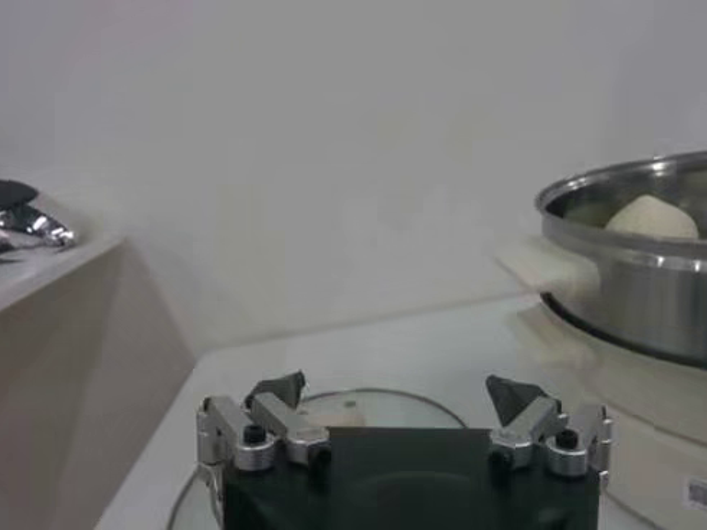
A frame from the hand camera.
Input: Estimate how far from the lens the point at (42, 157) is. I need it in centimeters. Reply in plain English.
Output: Maybe 65.0 cm.
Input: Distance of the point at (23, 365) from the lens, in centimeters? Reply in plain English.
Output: Its depth is about 74.9 cm.
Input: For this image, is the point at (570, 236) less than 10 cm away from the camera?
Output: No
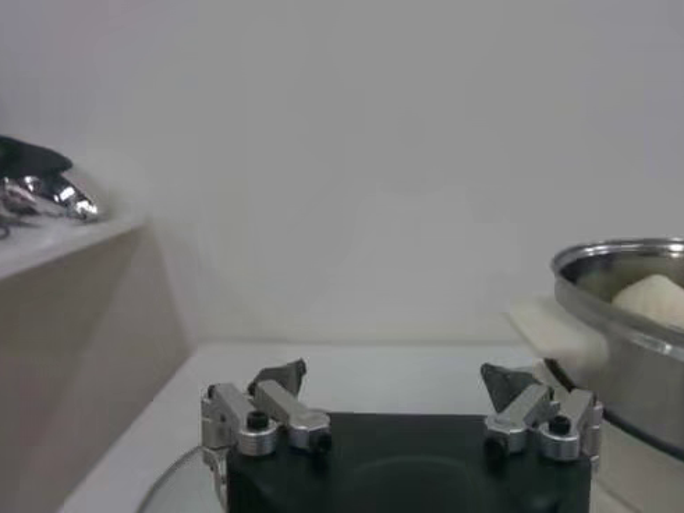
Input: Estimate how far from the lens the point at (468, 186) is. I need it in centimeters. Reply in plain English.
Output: Maybe 63.3 cm.
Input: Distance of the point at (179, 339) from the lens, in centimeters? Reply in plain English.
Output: Its depth is about 74.0 cm.
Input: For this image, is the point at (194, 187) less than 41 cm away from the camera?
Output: No
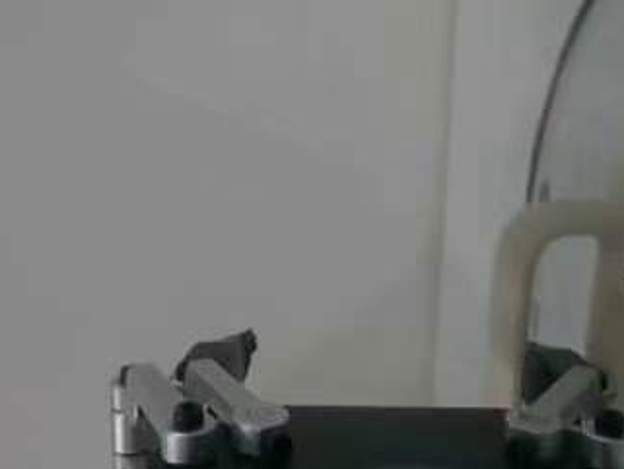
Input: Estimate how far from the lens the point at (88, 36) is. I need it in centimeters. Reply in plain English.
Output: Maybe 45.2 cm.
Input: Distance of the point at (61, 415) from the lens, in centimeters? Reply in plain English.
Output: Its depth is about 55.1 cm.
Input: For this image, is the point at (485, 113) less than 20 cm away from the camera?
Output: No
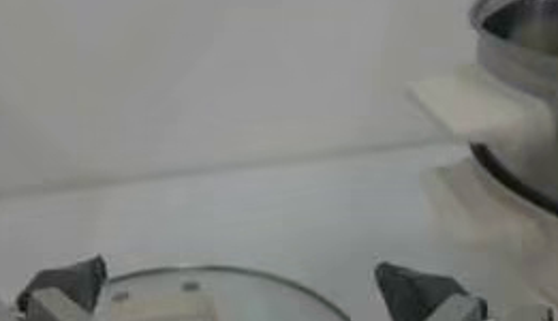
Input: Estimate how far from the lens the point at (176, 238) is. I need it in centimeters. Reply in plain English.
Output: Maybe 62.6 cm.
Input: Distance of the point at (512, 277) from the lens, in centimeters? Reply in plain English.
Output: Its depth is about 39.8 cm.
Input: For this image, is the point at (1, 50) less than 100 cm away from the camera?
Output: Yes
